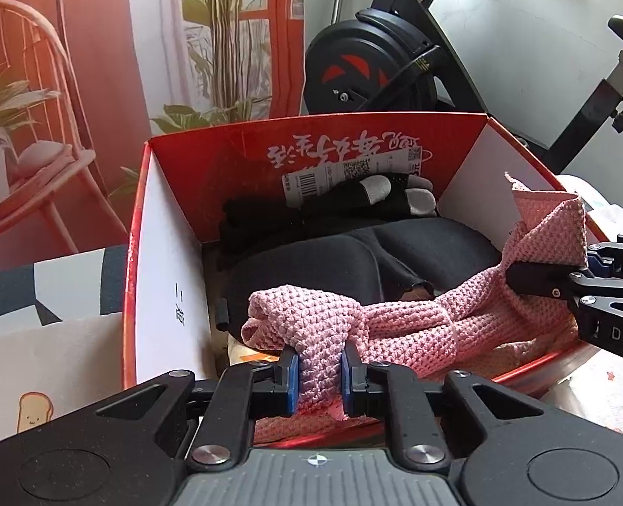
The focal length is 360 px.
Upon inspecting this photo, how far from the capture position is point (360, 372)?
10.8cm

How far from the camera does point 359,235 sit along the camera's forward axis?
0.268m

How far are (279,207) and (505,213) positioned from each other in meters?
0.198

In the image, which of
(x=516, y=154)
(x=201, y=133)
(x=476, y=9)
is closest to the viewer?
(x=201, y=133)

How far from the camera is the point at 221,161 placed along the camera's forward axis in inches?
10.76

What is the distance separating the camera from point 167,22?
0.481 meters

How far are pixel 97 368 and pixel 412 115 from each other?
0.338 m

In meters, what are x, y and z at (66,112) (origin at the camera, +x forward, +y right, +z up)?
(0.451, -0.390, 0.225)

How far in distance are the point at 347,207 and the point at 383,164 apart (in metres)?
0.059

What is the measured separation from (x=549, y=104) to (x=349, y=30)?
0.625 m

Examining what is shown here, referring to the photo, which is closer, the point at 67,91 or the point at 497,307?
the point at 497,307

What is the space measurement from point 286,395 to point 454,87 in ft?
2.996

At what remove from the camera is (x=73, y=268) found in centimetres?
32.6

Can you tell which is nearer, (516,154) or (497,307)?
(497,307)

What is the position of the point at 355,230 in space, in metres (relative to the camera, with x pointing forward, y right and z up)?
(0.273, 0.033, 0.017)

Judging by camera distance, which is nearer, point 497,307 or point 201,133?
point 497,307

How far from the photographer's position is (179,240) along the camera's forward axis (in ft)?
0.862

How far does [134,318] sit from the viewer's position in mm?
149

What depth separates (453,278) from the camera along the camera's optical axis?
0.230 m

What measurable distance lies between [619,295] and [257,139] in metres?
0.257

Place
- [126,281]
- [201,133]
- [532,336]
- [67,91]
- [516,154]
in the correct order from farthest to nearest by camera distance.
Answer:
[67,91]
[516,154]
[201,133]
[532,336]
[126,281]

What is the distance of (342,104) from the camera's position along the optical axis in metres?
1.048

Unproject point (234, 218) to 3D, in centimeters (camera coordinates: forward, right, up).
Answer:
(29.6, -6.4, 2.9)
